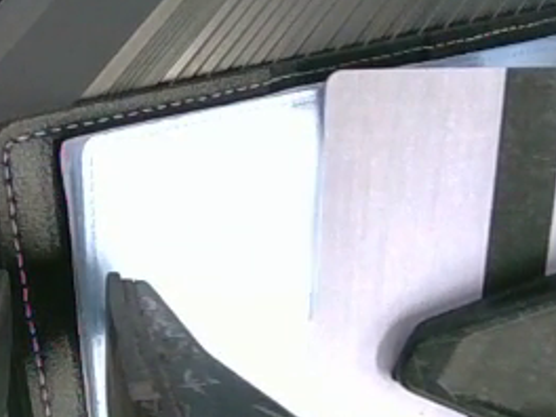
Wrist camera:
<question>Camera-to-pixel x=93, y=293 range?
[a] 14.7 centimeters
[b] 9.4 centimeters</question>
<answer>a</answer>
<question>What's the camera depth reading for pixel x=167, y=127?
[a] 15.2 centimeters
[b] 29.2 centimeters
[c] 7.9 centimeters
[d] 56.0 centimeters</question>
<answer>a</answer>
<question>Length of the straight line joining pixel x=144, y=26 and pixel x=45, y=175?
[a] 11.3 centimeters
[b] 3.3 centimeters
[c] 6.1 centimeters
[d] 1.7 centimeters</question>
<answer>b</answer>
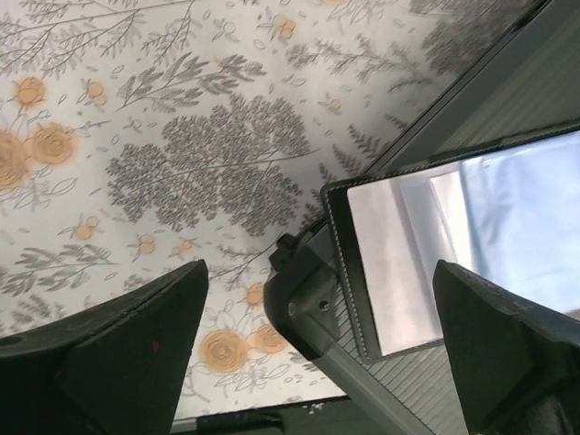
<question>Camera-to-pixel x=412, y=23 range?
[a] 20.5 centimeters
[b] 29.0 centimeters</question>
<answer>b</answer>
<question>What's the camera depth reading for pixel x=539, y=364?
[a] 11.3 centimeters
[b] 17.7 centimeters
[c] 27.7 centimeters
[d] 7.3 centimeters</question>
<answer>d</answer>
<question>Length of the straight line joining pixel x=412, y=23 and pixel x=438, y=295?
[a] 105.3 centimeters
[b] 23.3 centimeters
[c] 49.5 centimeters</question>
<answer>b</answer>
